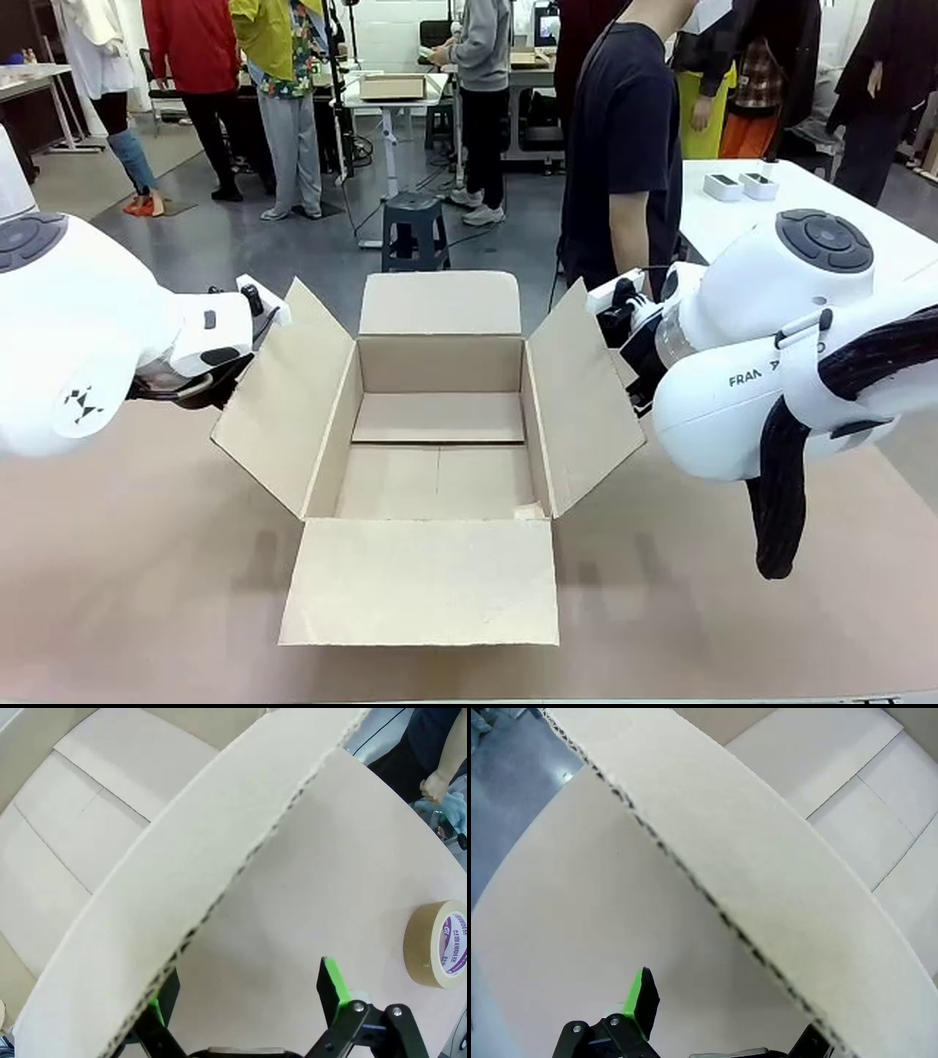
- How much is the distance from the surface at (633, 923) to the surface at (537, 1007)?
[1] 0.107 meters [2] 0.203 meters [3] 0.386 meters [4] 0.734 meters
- [2]
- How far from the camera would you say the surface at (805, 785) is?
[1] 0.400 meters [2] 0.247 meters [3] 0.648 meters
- [2]
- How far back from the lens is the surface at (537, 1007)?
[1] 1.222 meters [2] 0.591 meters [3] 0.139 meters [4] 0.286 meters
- [4]
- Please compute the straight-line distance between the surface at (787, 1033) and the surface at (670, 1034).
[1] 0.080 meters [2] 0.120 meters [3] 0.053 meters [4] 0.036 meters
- [2]
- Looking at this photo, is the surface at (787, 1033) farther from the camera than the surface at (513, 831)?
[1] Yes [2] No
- [2]
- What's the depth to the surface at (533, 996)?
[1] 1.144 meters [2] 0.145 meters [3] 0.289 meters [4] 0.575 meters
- [3]
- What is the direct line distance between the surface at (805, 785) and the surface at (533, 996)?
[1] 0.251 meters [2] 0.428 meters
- [2]
